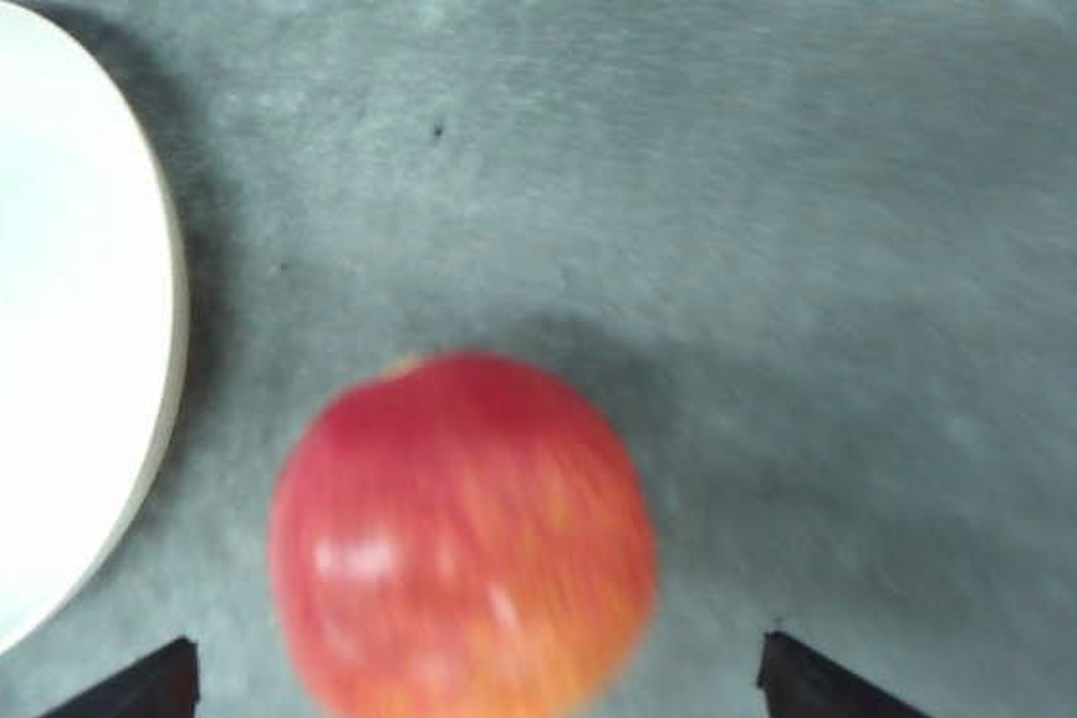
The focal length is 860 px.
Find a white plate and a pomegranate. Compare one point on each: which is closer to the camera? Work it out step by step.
White plate: at (20, 307), depth ≈ 26.6 cm
Pomegranate: at (461, 546), depth ≈ 14.4 cm
Comparison: 14.4 < 26.6
Closer to the camera: pomegranate
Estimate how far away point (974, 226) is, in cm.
19.0
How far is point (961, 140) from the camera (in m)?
0.192
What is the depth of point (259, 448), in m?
0.240
